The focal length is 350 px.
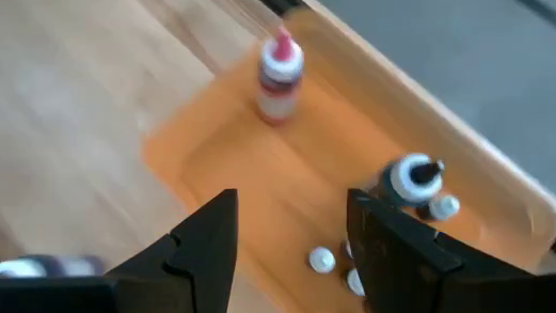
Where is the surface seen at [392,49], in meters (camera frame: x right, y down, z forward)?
(0.424, -0.397, 1.283)

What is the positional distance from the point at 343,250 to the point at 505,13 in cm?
149.2

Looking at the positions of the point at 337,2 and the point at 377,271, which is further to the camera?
the point at 337,2

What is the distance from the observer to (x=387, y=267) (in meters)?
0.080

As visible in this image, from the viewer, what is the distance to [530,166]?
1196mm

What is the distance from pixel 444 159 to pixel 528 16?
1.436 metres

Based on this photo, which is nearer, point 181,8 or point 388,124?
point 388,124

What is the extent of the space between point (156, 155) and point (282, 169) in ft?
0.377

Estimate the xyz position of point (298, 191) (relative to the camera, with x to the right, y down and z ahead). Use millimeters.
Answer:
(18, 31, 309)

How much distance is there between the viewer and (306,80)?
1.111 feet

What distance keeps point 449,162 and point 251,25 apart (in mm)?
234

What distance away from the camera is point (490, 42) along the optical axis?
4.321 feet

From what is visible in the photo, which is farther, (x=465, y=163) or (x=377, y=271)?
(x=465, y=163)

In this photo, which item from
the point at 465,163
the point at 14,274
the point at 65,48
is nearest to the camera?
the point at 14,274

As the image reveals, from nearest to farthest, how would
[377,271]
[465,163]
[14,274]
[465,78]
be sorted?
[377,271]
[14,274]
[465,163]
[465,78]

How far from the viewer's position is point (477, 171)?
0.306m

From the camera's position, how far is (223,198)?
0.097 metres

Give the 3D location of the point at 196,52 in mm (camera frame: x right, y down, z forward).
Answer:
(-82, -105, 340)

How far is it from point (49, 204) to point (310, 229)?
0.746 feet

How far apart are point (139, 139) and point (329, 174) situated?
0.177 m

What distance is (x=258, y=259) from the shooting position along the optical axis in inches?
11.49

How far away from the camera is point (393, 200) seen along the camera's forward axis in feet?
0.785

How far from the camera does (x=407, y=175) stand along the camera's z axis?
0.220 meters
